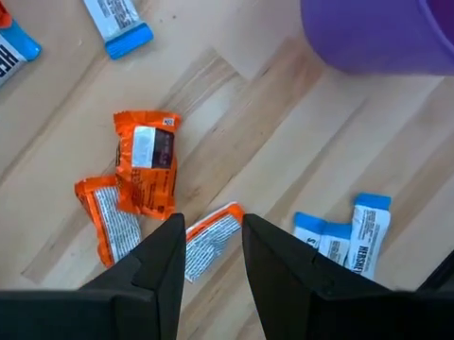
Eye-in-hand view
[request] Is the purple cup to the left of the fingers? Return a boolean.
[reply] false
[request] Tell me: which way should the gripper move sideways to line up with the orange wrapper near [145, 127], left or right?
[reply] left
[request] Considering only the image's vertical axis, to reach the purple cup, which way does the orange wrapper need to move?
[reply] up
